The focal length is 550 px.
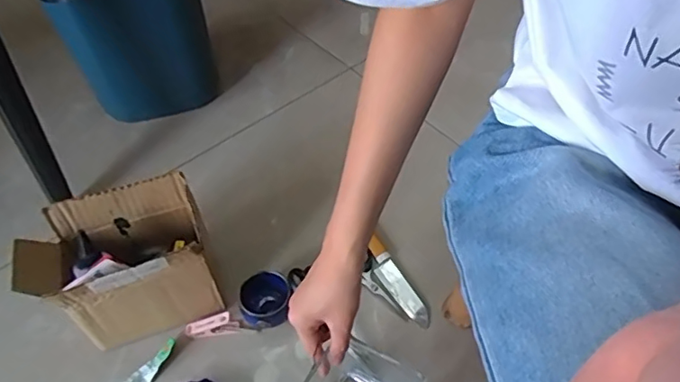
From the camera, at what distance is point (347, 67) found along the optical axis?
3.052 feet

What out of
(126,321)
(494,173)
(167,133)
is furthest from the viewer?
(167,133)

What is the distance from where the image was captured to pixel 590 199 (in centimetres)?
28.7

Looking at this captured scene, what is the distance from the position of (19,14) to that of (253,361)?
3.667 ft

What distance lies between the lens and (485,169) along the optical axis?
1.177ft

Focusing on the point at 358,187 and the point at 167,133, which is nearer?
the point at 358,187

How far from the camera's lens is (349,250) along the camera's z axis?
1.594 ft

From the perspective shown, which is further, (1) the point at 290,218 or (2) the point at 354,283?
(1) the point at 290,218

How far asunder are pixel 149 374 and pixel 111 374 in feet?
0.16

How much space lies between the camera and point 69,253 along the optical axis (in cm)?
61.0

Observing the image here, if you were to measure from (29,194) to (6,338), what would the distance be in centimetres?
23.0

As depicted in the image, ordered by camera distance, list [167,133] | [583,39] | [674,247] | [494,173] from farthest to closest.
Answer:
[167,133] → [494,173] → [583,39] → [674,247]

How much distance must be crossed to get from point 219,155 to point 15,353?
360 mm

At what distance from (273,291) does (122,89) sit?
0.40 m

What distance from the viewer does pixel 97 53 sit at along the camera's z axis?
30.30 inches

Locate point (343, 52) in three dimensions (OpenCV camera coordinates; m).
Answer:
(0.008, -0.234, 0.953)

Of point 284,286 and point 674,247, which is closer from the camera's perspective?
point 674,247

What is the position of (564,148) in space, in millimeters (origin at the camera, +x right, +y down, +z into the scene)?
(133, -25, 322)

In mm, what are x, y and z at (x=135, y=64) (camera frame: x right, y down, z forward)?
(-285, -176, 805)

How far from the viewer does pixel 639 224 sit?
263mm

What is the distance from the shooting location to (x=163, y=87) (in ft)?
2.80

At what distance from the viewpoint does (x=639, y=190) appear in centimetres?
31.7

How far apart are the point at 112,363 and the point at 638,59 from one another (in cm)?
61.4
